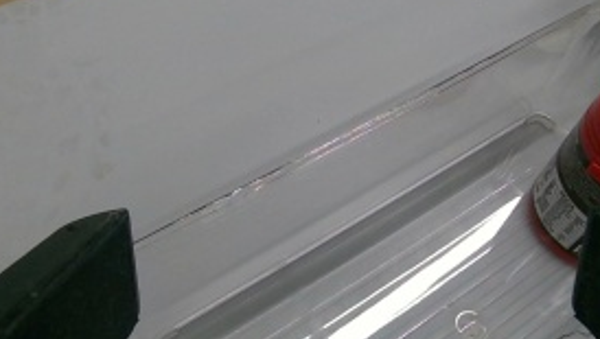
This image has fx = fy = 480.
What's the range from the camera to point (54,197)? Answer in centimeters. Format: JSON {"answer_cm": 25.8}
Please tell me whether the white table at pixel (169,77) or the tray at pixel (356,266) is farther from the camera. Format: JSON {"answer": "white table"}
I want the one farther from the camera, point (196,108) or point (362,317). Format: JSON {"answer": "point (196,108)"}
